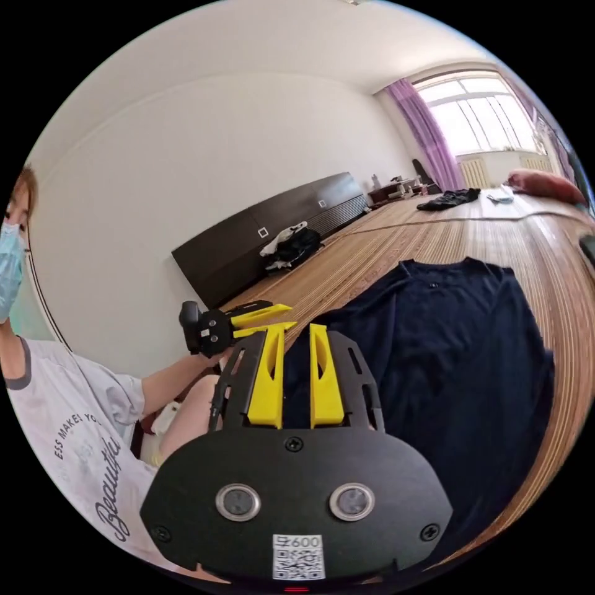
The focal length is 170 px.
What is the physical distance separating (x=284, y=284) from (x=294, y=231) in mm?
536

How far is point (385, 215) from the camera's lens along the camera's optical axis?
1.652 metres

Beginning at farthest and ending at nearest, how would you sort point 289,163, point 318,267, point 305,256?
point 289,163 > point 305,256 > point 318,267

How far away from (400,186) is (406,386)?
3.313 metres

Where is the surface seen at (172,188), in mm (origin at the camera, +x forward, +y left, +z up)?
(1425, 1433, 1343)

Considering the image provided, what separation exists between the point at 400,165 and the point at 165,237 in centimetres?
525.8

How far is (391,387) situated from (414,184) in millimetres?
4147

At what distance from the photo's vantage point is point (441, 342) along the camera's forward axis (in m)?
0.333

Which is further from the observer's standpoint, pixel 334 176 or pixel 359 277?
pixel 334 176

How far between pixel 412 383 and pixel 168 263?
7.204ft

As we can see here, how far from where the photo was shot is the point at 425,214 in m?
1.075

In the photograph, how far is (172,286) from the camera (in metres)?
1.640

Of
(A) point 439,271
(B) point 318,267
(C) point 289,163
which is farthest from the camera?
(C) point 289,163

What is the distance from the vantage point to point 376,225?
4.564ft

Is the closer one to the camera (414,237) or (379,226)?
(414,237)

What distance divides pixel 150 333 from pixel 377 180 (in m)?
4.351

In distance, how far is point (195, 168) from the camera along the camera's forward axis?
1.487 metres

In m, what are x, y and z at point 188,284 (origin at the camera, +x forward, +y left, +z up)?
(1.717, 1.215, 0.233)

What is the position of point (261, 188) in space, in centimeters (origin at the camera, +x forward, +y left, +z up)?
(190.8, 44.8, 147.6)

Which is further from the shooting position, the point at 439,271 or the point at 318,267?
the point at 318,267

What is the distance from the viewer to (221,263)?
5.887 ft

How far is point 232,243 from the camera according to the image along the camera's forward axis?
1.822 meters

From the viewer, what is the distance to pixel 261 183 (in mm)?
1896
